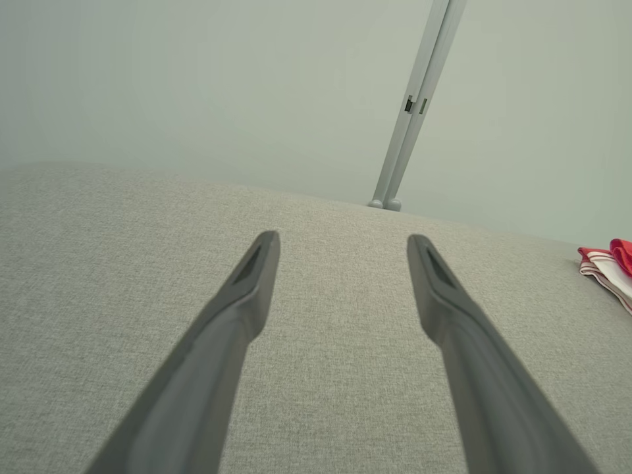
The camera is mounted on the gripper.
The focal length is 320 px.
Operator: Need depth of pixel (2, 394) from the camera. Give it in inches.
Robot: 7.2 inches.
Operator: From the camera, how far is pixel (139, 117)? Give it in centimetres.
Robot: 66.0 centimetres.
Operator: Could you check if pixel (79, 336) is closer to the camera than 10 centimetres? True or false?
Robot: False.
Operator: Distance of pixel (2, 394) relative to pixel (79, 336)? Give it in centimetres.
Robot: 4.8 centimetres.
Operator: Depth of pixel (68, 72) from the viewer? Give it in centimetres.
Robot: 60.9 centimetres.
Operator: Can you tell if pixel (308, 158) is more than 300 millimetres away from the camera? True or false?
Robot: True.
